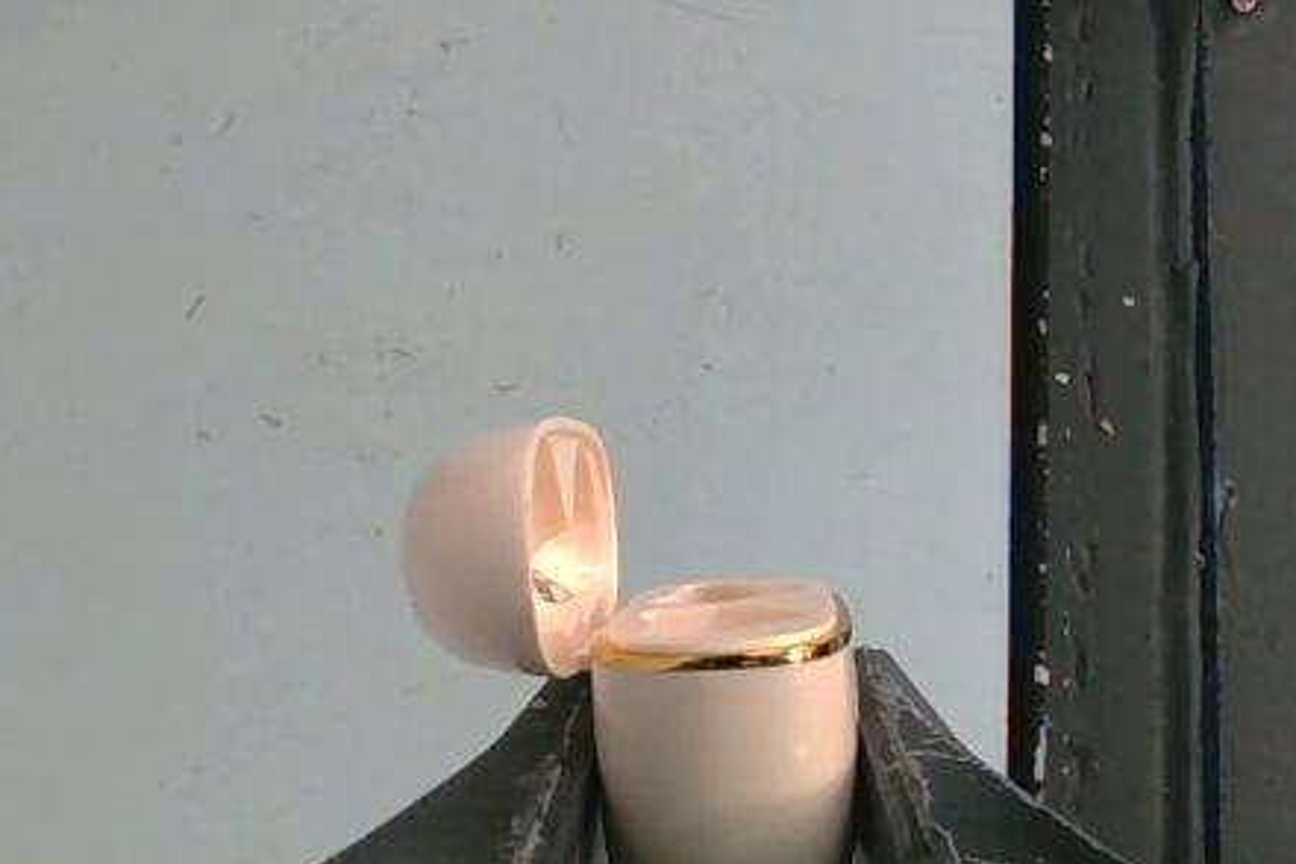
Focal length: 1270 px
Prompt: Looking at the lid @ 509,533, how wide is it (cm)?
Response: 1.9 cm

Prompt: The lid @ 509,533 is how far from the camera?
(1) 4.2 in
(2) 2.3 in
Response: (1)

